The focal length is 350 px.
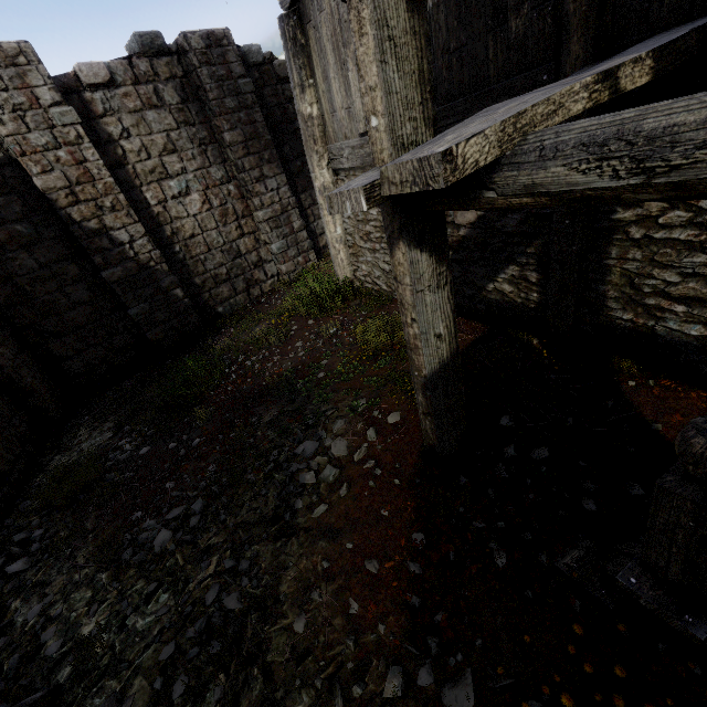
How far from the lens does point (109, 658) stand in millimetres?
2906

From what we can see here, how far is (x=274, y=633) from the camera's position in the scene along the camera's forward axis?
106 inches

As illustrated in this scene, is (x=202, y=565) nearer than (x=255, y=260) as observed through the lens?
Yes

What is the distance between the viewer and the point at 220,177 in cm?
955

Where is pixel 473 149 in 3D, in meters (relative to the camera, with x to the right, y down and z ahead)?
(0.48, -0.82, 1.43)

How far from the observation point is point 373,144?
218cm

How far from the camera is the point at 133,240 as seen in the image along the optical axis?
26.8 ft

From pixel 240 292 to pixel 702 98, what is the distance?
34.6 feet

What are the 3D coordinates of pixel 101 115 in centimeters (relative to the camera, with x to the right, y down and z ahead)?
(-546, -515, 765)

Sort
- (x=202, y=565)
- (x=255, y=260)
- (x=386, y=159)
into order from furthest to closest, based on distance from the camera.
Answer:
1. (x=255, y=260)
2. (x=202, y=565)
3. (x=386, y=159)

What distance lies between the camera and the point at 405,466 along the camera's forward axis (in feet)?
11.8

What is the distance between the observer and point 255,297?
1094cm

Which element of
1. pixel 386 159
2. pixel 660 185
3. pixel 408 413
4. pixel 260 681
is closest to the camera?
pixel 660 185

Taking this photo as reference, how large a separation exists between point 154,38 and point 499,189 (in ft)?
34.0

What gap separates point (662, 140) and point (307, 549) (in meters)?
3.47

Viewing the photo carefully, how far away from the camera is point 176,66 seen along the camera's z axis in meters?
8.39

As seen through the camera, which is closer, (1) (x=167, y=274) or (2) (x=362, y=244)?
(2) (x=362, y=244)

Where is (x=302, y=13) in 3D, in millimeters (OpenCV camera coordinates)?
(-833, -5510, 5734)

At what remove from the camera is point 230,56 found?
346 inches

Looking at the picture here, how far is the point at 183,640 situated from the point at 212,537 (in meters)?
0.90

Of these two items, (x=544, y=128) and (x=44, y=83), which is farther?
(x=44, y=83)

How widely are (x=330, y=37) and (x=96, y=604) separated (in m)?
7.77

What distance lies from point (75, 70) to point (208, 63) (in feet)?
9.13
